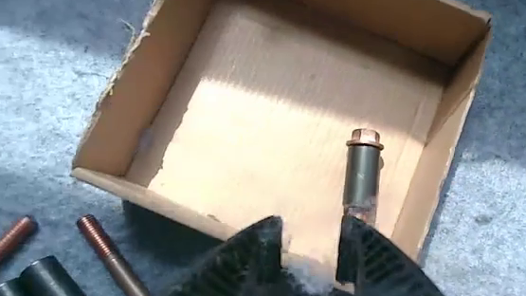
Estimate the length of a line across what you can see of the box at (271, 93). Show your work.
True size ≈ 15.8 cm
Endpoints: (137, 39), (448, 164)
Size in the image = √((448 - 137)² + (164 - 39)²) = 335 px
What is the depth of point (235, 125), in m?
0.248
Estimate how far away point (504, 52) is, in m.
0.268
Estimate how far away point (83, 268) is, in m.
0.229
